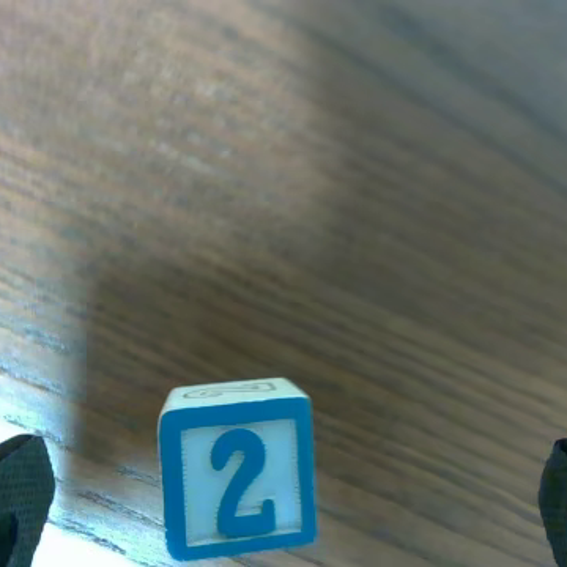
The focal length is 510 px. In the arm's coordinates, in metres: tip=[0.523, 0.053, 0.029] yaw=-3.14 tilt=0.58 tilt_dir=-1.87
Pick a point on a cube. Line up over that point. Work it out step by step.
Cube: at (233, 424)
Spot straight below the gripper: (283, 459)
Error right in the image ≈ -0.010 m
Error up in the image ≈ 0.007 m
Image right, in the arm's axes = (cos(yaw), sin(yaw)) = (cos(-3.14), sin(-3.14)) = (-1.000, -0.002)
Image up, in the arm's axes = (-sin(yaw), cos(yaw)) = (0.002, -1.000)
Move = error right * image right + error up * image up = -0.010 * (-1.000, -0.002) + 0.007 * (0.002, -1.000) = (0.010, -0.007) m
Target = tip + move = (0.523, 0.053) + (0.010, -0.007) = (0.533, 0.046) m
Length of the move = sqrt(0.010^2 + (-0.007)^2) = 0.012 m
Lined up before the move (within 0.02 m)? 0.012 < 0.02, so yes
